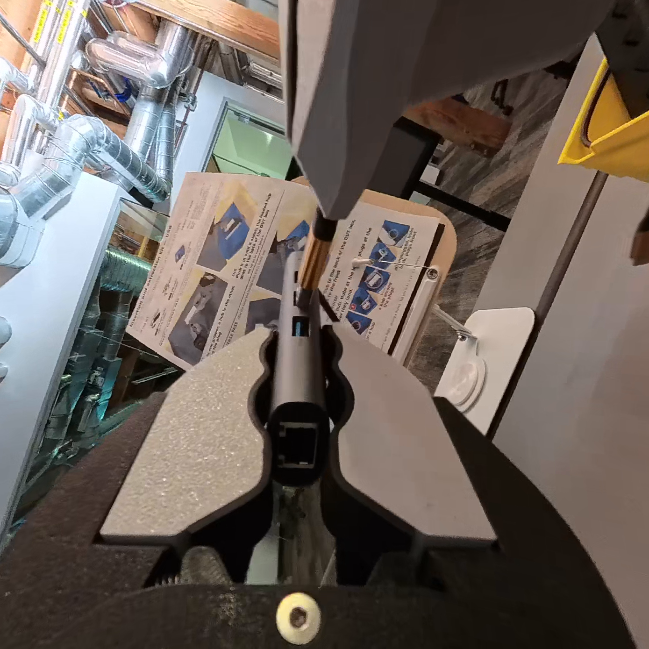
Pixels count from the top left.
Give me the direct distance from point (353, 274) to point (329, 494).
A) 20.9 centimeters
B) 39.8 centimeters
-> B) 39.8 centimeters
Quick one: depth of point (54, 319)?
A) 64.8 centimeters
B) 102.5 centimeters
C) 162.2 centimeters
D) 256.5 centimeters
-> D) 256.5 centimeters
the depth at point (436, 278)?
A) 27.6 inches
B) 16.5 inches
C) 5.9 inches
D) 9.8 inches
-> B) 16.5 inches
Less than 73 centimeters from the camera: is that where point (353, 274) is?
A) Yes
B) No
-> A) Yes
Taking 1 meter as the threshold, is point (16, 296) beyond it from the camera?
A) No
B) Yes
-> B) Yes
